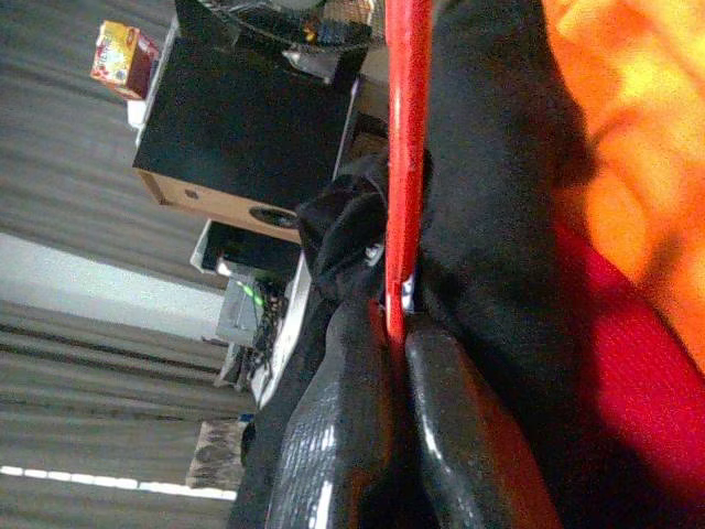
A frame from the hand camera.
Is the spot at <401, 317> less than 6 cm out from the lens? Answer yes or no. no
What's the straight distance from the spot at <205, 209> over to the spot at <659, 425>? I'd say 95.4 cm.
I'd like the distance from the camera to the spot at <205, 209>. Around 94.3 cm.
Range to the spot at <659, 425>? Roughly 7.4 cm from the viewpoint.
